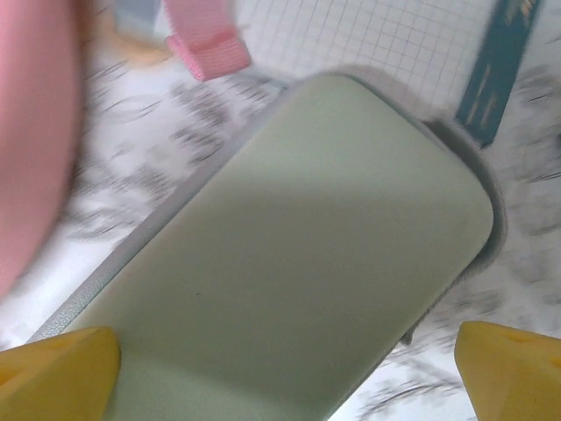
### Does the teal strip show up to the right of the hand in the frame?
yep

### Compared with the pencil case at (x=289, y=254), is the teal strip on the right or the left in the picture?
right

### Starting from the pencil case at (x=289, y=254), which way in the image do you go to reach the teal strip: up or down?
up

